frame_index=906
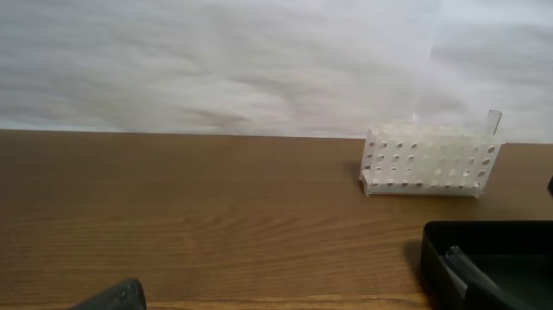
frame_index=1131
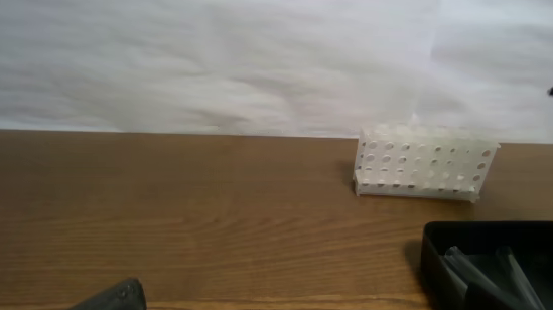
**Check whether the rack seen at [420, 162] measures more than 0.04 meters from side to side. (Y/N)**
Y

